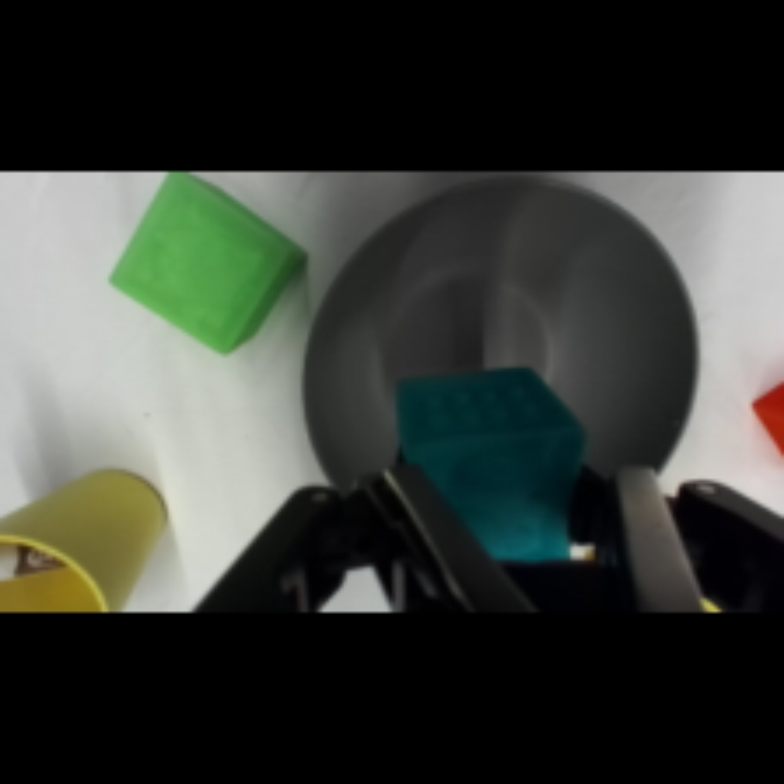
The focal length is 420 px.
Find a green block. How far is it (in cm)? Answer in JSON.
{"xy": [201, 260], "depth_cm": 17.1}
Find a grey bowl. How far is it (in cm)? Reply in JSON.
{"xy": [551, 278], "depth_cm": 22.7}
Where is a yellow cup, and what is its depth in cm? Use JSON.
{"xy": [103, 530], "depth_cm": 20.5}
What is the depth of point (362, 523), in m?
0.11
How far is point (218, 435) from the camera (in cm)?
25.2
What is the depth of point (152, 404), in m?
0.24
